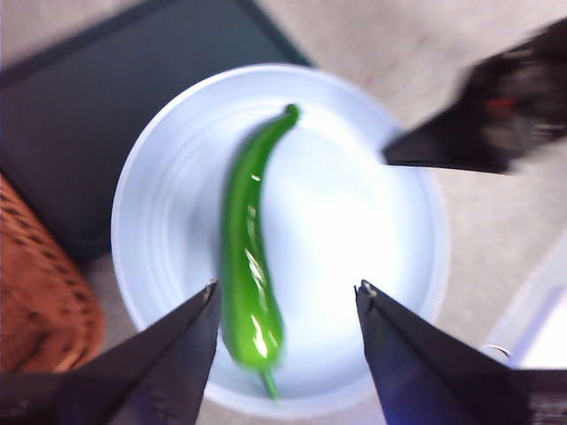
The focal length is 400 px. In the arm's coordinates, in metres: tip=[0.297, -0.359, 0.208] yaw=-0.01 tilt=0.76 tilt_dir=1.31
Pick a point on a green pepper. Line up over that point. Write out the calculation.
Green pepper: at (252, 325)
Spot straight below the gripper: (235, 339)
Gap right in the picture ~ 0.006 m
Gap up in the picture ~ 0.004 m
Picture right, in the arm's axes = (cos(yaw), sin(yaw)) = (cos(-0.01), sin(-0.01)) = (1.000, -0.010)
Picture up, in the arm's axes = (-sin(yaw), cos(yaw)) = (0.010, 1.000)
Move = gap right * picture right + gap up * picture up = 0.006 * (1.000, -0.010) + 0.004 * (0.010, 1.000) = (0.006, 0.004) m
New position = tip + move = (0.297, -0.359) + (0.006, 0.004) = (0.303, -0.355) m
Distance to move = sqrt(0.006**2 + 0.004**2) = 0.007 m
Lined up already (within 0.02 m)? 0.007 < 0.02, so yes
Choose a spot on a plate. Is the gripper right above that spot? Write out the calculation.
Plate: at (367, 235)
Spot straight below the gripper: (235, 339)
Gap right in the picture ~ 0.099 m
Gap up in the picture ~ 0.077 m
Picture right, in the arm's axes = (cos(yaw), sin(yaw)) = (cos(-0.01), sin(-0.01)) = (1.000, -0.010)
Picture up, in the arm's axes = (-sin(yaw), cos(yaw)) = (0.010, 1.000)
Move = gap right * picture right + gap up * picture up = 0.099 * (1.000, -0.010) + 0.077 * (0.010, 1.000) = (0.100, 0.076) m
New position = tip + move = (0.297, -0.359) + (0.100, 0.076) = (0.397, -0.283) m
Distance to move = sqrt(0.100**2 + 0.076**2) = 0.126 m
Lined up (within 0.02 m)? 0.126 >= 0.02, so no
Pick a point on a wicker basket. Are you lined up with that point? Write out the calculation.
Wicker basket: at (51, 323)
Spot straight below the gripper: (235, 339)
Gap right in the picture ~ -0.113 m
Gap up in the picture ~ 0.005 m
Picture right, in the arm's axes = (cos(yaw), sin(yaw)) = (cos(-0.01), sin(-0.01)) = (1.000, -0.010)
Picture up, in the arm's axes = (-sin(yaw), cos(yaw)) = (0.010, 1.000)
Move = gap right * picture right + gap up * picture up = -0.113 * (1.000, -0.010) + 0.005 * (0.010, 1.000) = (-0.113, 0.006) m
New position = tip + move = (0.297, -0.359) + (-0.113, 0.006) = (0.184, -0.353) m
Distance to move = sqrt((-0.113)**2 + 0.006**2) = 0.113 m
Lined up (within 0.02 m)? 0.113 >= 0.02, so no
